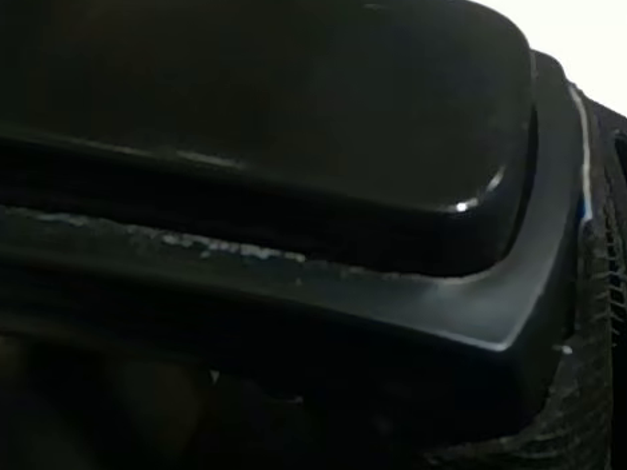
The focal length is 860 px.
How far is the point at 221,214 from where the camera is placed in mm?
62

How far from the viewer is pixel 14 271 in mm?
62

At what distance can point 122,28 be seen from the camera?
0.070 metres

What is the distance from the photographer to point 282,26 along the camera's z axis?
0.073m

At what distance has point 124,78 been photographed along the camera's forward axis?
66mm

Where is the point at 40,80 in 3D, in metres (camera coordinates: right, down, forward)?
(-0.020, -0.011, 0.064)

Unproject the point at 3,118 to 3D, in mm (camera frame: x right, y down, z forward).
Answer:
(-21, -8, 62)

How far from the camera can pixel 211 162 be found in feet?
0.200

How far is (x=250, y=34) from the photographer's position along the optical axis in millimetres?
72

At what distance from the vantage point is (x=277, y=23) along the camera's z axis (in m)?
0.073

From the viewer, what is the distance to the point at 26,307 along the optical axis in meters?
0.064

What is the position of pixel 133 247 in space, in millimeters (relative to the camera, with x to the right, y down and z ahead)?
(-12, 1, 63)
